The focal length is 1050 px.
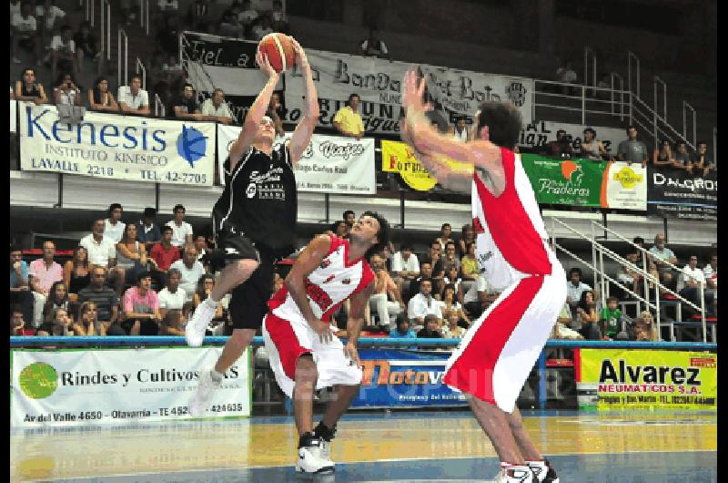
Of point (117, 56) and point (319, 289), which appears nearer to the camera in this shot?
point (319, 289)

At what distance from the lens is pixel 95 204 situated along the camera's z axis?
17.8 meters

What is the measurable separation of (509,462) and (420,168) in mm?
15377

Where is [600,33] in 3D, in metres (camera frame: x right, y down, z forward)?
(6.92, -6.09, 30.62)

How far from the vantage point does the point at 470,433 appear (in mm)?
11000

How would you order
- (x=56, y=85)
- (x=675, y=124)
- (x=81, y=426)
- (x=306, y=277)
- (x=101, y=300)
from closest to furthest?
1. (x=306, y=277)
2. (x=81, y=426)
3. (x=101, y=300)
4. (x=56, y=85)
5. (x=675, y=124)

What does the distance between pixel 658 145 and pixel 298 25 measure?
941 centimetres

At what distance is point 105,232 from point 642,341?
8570 millimetres

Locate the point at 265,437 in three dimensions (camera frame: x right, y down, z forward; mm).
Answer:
(-977, 1941, 10344)

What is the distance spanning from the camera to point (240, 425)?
12094 mm

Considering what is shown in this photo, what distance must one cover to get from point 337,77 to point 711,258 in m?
10.1

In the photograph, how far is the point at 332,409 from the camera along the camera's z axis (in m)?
8.07

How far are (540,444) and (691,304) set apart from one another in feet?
28.8

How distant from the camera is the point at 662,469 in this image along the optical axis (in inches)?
289

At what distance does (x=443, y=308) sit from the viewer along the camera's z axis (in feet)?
54.7

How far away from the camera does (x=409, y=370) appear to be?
48.1 ft

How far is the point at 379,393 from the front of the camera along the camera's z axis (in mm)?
14500

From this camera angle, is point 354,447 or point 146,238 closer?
point 354,447

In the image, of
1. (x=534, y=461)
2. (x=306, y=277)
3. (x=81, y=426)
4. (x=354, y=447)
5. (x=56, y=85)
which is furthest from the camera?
(x=56, y=85)

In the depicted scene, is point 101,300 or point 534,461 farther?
point 101,300

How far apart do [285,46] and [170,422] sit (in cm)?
646

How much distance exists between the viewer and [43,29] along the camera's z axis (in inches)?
760

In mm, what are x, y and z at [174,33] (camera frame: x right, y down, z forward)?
(-3767, -4128, 20750)
